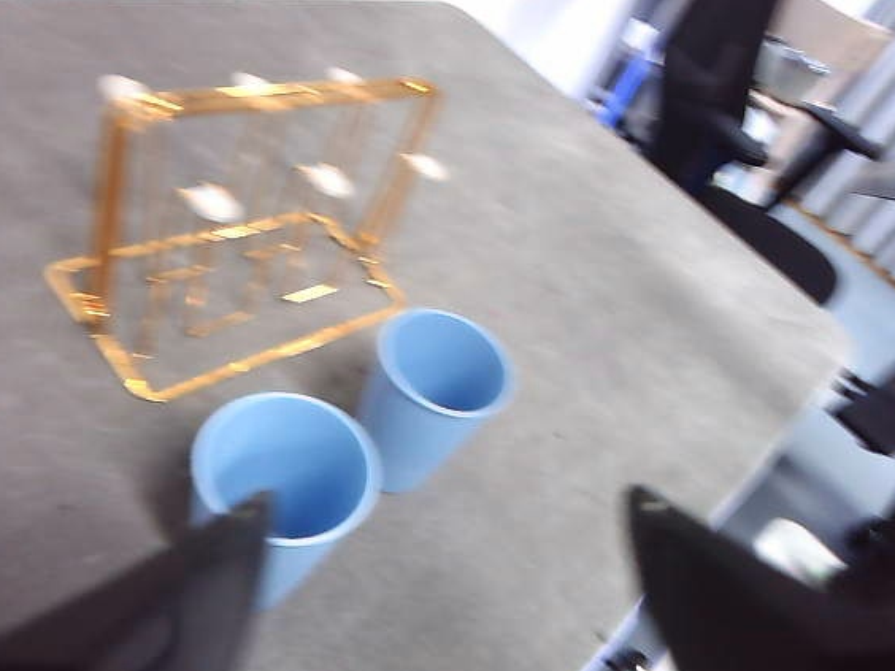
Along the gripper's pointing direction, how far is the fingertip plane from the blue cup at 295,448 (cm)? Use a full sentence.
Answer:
Measured along the approach axis, the fingertips are short of the blue cup at 295,448 by 23.1 cm.
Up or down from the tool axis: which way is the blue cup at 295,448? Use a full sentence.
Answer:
In the gripper's own frame, the vertical direction toward the blue cup at 295,448 is down.
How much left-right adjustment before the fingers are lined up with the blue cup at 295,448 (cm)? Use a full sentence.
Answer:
The arm's lateral step to align the jaws with the blue cup at 295,448 is 8.2 cm to the left.
